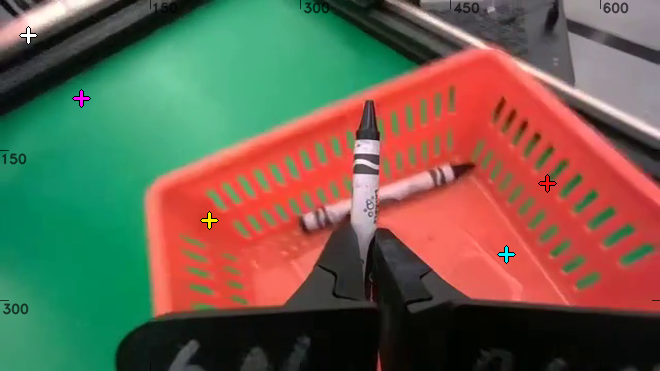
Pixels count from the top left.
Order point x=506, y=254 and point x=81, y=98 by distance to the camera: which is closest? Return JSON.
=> {"estimate": "point x=506, y=254"}
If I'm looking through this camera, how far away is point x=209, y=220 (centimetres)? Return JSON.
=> {"estimate_cm": 15.7}
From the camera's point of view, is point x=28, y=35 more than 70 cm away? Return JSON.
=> {"estimate": false}
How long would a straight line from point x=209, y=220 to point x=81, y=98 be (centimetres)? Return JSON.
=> {"estimate_cm": 21.0}
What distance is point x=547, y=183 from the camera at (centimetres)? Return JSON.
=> {"estimate_cm": 14.0}
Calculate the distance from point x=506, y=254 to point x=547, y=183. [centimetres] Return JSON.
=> {"estimate_cm": 3.6}
